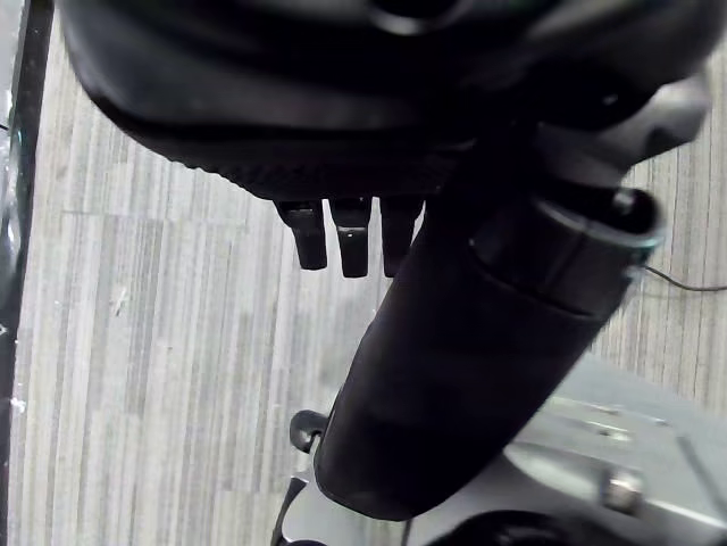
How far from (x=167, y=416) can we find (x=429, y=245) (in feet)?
2.467

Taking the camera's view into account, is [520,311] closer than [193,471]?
Yes

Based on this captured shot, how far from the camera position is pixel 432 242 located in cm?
5.5

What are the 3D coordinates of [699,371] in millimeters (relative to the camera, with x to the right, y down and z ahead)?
(589, 155, 637)

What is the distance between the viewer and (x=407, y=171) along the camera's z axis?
60 mm

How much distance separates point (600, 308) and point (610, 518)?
116mm

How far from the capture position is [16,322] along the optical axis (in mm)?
624

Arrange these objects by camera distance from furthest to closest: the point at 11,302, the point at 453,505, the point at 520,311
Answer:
the point at 11,302 > the point at 453,505 > the point at 520,311

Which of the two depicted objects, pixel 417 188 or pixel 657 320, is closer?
pixel 417 188

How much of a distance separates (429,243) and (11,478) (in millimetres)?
983

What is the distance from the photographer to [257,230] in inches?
25.07

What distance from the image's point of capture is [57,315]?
63.1cm

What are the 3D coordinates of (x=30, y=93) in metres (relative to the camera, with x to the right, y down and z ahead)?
(-0.651, -0.358, 0.615)

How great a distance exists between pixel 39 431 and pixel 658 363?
1162 mm

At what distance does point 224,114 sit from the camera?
1.84 inches

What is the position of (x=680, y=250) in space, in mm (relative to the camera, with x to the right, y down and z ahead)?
(561, -69, 645)

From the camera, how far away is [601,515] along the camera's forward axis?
0.397 ft

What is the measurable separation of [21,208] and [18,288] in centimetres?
14.6

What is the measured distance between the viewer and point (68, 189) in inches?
24.71

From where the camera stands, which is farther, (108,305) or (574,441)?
(108,305)

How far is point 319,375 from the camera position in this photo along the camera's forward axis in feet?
2.082

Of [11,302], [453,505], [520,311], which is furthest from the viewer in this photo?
[11,302]

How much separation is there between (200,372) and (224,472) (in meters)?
0.188
